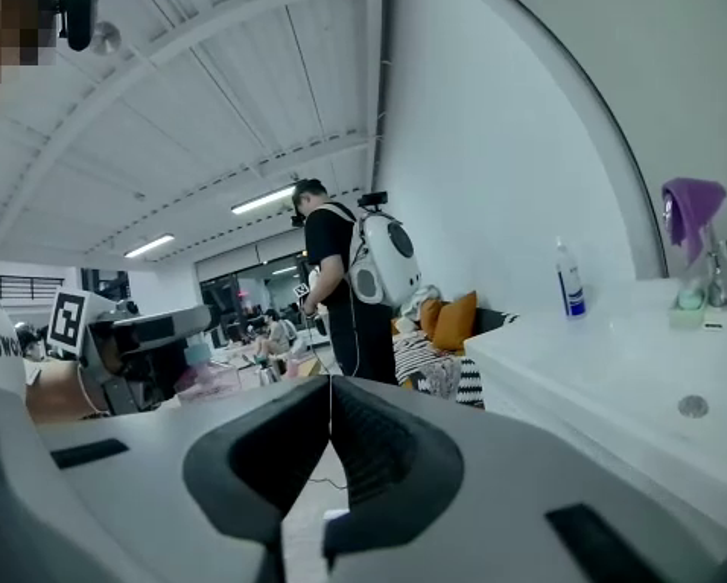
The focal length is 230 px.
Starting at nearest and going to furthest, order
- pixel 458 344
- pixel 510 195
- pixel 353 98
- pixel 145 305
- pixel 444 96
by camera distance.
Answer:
pixel 510 195 < pixel 444 96 < pixel 458 344 < pixel 353 98 < pixel 145 305

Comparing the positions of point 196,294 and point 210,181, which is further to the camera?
point 196,294

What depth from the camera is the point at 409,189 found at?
2215 mm

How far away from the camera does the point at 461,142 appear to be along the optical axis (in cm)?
106.3

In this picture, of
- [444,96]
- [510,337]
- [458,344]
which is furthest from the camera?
[458,344]

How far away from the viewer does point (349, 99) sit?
1.822 metres

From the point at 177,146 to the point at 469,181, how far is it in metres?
2.589

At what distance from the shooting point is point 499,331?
2.186ft

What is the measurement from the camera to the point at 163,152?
1.527 metres

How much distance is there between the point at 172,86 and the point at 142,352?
6.856ft

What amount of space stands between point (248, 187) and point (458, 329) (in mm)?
2974

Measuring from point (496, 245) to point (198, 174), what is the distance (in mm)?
3073

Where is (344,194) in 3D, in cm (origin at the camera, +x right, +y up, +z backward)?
(-33.6, 183.8, -407.6)

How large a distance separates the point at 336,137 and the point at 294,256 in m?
2.252

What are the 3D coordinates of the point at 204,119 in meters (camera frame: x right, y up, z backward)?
(-1.388, 1.520, -1.406)

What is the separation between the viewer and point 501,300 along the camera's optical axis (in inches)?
49.09

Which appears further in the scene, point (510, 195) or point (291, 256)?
point (291, 256)

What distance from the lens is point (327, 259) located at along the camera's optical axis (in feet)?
3.291

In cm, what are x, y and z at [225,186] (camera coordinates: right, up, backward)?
(-176.6, 134.4, -244.4)

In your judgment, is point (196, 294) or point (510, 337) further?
point (196, 294)

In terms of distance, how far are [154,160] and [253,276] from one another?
8.774ft

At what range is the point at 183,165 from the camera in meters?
1.841

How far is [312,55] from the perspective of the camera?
3.952 ft
